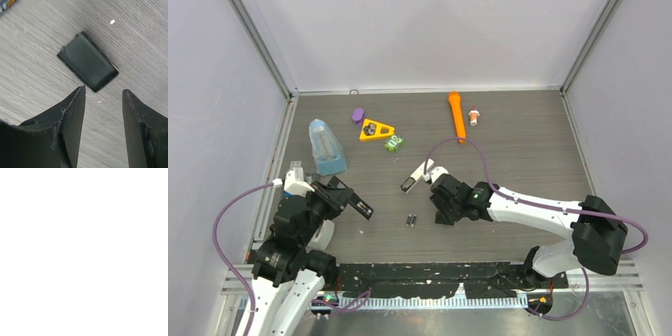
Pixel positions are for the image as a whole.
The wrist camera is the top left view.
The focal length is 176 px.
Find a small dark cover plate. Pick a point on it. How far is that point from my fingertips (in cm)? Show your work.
Where the fingertips would meet: pixel (102, 91), depth ≈ 14.9 cm
Small dark cover plate: pixel (88, 61), depth ≈ 19.8 cm
Forward = object depth - fingertip depth = 19.8 - 14.9 = 4.9 cm
Right of the fingertips ≈ -1.8 cm
Down from the fingertips ≈ -2.8 cm
Total distance = sqrt(forward^2 + right^2 + down^2) = sqrt(4.9^2 + (-1.8)^2 + (-2.8)^2) = 5.9 cm
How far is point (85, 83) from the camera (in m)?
0.207
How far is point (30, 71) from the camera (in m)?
0.196
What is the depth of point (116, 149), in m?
0.247
